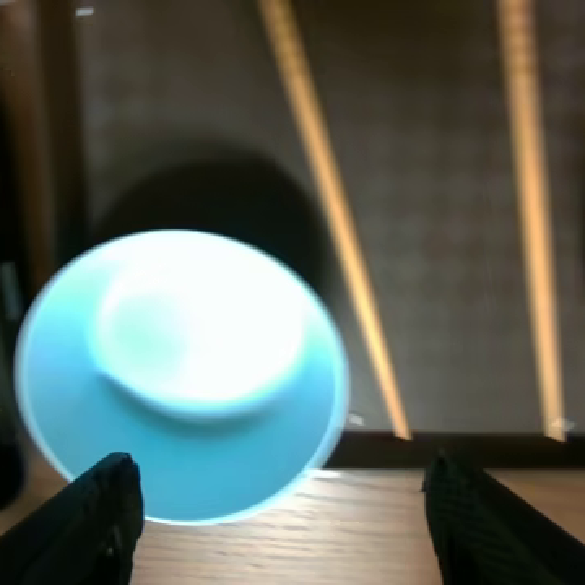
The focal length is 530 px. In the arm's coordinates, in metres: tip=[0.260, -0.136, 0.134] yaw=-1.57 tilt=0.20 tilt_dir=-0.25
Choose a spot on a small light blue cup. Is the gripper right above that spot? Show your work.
Small light blue cup: at (182, 356)
Spot straight below the gripper: (260, 287)
Gap right in the picture ≈ -0.035 m
Gap up in the picture ≈ -0.033 m
Picture right, in the arm's axes = (cos(yaw), sin(yaw)) = (cos(-1.57), sin(-1.57)) = (0.001, -1.000)
Picture up, in the arm's axes = (-sin(yaw), cos(yaw)) = (1.000, 0.001)
Move = gap right · picture right + gap up · picture up = -0.035 · (0.001, -1.000) + (-0.033) · (1.000, 0.001) = (-0.033, 0.035) m
Goal = tip + move = (0.260, -0.136) + (-0.033, 0.035) = (0.227, -0.101) m
Length of the move = √((-0.033)² + 0.035²) = 0.048 m
Lined up (within 0.02 m)? 0.048 ≥ 0.02, so no
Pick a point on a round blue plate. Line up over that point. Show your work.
Round blue plate: at (221, 463)
Spot straight below the gripper: (260, 287)
Gap right in the picture ≈ -0.017 m
Gap up in the picture ≈ -0.075 m
Picture right, in the arm's axes = (cos(yaw), sin(yaw)) = (cos(-1.57), sin(-1.57)) = (0.001, -1.000)
Picture up, in the arm's axes = (-sin(yaw), cos(yaw)) = (1.000, 0.001)
Move = gap right · picture right + gap up · picture up = -0.017 · (0.001, -1.000) + (-0.075) · (1.000, 0.001) = (-0.075, 0.017) m
Goal = tip + move = (0.260, -0.136) + (-0.075, 0.017) = (0.185, -0.119) m
Length of the move = √((-0.075)² + 0.017²) = 0.077 m
Lined up before moving (within 0.02 m)? 0.077 ≥ 0.02, so no
